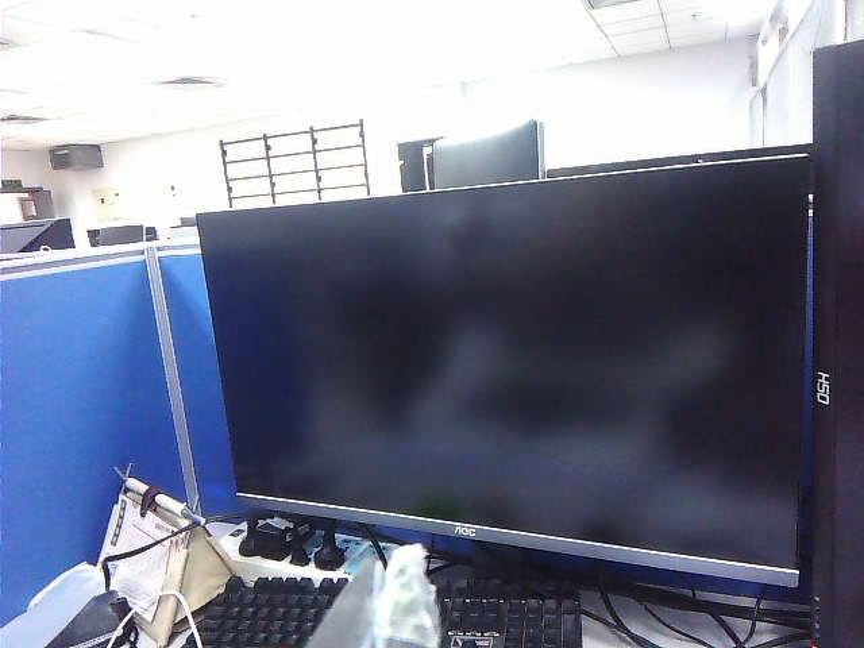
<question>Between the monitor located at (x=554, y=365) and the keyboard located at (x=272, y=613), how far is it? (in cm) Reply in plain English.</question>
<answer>It comes to 43.5 cm.</answer>
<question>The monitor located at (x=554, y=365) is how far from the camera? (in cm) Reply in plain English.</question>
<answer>I'd say 58.3 cm.</answer>
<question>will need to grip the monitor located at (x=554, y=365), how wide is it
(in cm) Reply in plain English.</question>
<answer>Maybe 36.2 cm.</answer>
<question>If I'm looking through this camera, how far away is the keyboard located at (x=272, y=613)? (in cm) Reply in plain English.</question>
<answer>70.3 cm or so.</answer>
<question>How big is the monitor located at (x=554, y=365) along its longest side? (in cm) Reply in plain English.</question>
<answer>About 61.0 cm.</answer>
